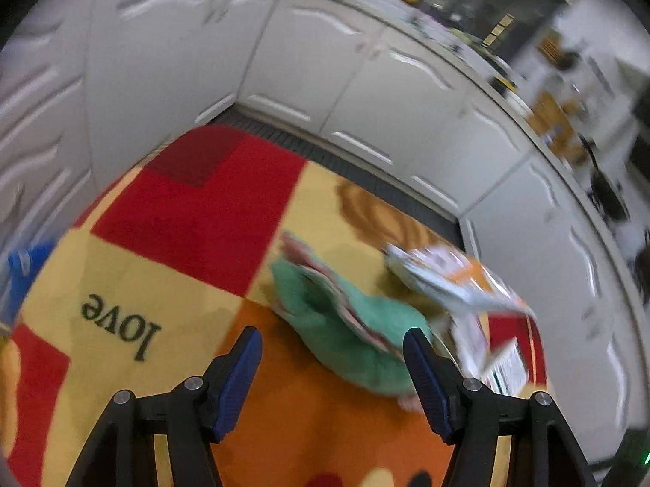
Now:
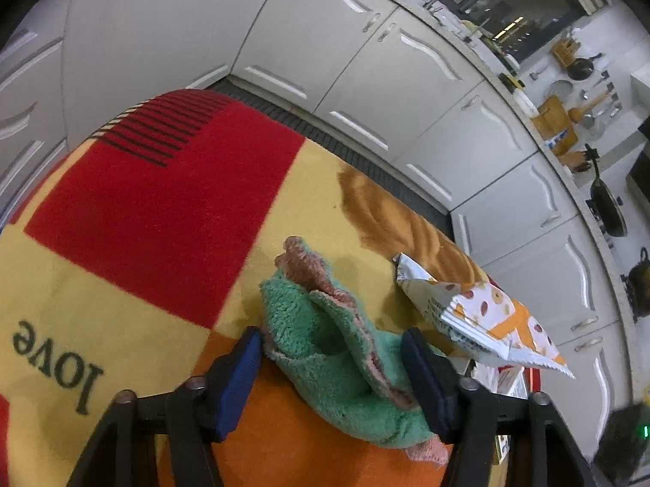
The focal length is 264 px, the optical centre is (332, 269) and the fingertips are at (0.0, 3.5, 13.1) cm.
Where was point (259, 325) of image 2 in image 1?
[274, 295]
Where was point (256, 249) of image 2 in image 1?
[273, 243]
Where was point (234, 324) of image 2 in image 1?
[260, 292]
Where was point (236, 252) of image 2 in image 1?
[257, 245]
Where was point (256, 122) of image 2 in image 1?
[267, 150]
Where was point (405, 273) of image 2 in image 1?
[392, 258]
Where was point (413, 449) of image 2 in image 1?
[403, 396]
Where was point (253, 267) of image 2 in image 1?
[271, 255]
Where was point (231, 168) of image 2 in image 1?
[250, 187]
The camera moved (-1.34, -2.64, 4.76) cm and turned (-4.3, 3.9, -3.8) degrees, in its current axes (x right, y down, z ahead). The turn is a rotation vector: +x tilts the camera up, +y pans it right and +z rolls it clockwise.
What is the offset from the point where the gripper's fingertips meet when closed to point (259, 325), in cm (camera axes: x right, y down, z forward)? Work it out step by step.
In image 1: (274, 295)
Lens distortion: small
Corrected for the turn = (274, 295) rotated by (4.3, -3.9, 3.8) degrees = (254, 271)
Shift in y = 271 - 325 = -54 px
Pixels from centre = 271 - 269 = 2 px
Depth = (focal length × move down - pixels from centre × move ahead) / shift = (264 × (-2.64) - 2 × 4.76) / (-54) = (-696.96 - 9.52) / (-54) = -706.48 / (-54) = 13.1 cm
Right of the camera = (x - centre x) × depth / focal length = (259 - 332) × 13.1 / 264 = -3.6 cm
Down from the camera = (y - centre y) × depth / focal length = (325 - 269) × 13.1 / 264 = 2.8 cm
Offset = (right, down, depth) - fingertips = (-3.6, 2.8, 13.1) - (0.0, 3.5, 13.1) = (-3.6, -0.7, 0.0) cm
Between the fingers? maybe
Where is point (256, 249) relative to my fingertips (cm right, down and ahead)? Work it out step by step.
In image 1: (273, 243)
Lens distortion: small
Corrected for the turn = (273, 243) rotated by (4.3, -3.9, 3.8) degrees = (256, 218)
Shift in y = 218 - 249 = -31 px
Pixels from centre = 218 - 269 = -51 px
Depth = (focal length × move down - pixels from centre × move ahead) / shift = (264 × (-2.64) - (-51) × 4.76) / (-31) = (-696.96 - (-242.76)) / (-31) = -454.2 / (-31) = 14.7 cm
Right of the camera = (x - centre x) × depth / focal length = (256 - 332) × 14.7 / 264 = -4.2 cm
Down from the camera = (y - centre y) × depth / focal length = (249 - 269) × 14.7 / 264 = -1.1 cm
Offset = (right, down, depth) - fingertips = (-4.2, -1.1, 14.7) - (0.0, 3.5, 13.1) = (-4.2, -4.6, 1.6) cm
Between the fingers? no
